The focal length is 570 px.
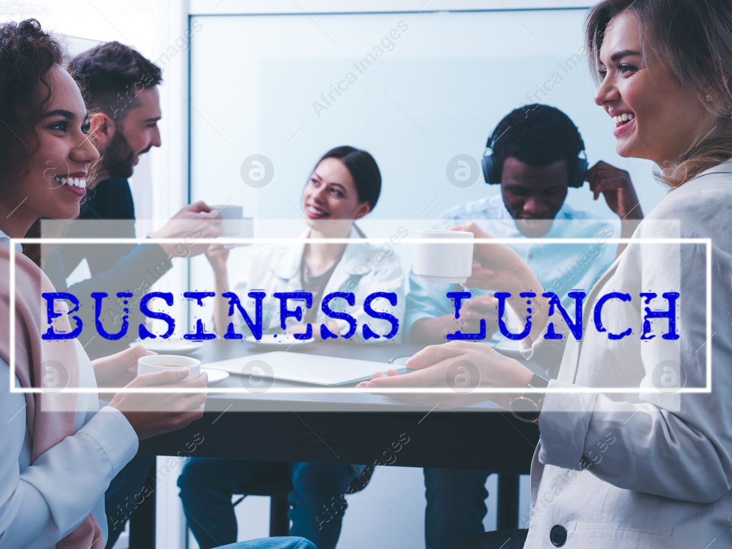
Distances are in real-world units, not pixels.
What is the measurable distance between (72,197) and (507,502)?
5.17ft

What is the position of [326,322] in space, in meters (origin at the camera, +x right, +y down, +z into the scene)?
(-0.14, 0.17, 1.99)

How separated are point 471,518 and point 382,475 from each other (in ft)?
2.09

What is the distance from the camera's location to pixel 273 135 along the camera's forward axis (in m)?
2.58

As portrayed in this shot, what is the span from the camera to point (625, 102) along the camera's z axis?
0.84 meters

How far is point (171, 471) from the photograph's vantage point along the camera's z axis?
2.19 m

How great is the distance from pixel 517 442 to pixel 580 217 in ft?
5.34

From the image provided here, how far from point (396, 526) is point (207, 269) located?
4.71 feet

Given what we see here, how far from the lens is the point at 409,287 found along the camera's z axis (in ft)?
7.71

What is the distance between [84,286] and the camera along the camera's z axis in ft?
5.17

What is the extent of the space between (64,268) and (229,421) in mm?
1061

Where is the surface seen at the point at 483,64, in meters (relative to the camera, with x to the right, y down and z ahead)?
(0.50, -0.89, 2.41)

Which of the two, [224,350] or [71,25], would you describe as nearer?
[224,350]

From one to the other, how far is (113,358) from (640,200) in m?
2.19

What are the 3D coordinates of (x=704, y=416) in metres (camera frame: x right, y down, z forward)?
(0.38, 0.16, 0.64)

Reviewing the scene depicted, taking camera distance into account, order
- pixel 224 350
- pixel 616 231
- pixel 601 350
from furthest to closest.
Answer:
pixel 616 231
pixel 224 350
pixel 601 350

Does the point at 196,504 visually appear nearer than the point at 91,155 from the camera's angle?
No

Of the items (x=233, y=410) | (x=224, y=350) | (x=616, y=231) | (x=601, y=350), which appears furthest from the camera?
(x=616, y=231)

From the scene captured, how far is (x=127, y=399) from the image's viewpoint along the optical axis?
2.71ft

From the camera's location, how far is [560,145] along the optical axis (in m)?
2.02

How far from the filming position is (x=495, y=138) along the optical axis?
212cm

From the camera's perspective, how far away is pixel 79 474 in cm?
72
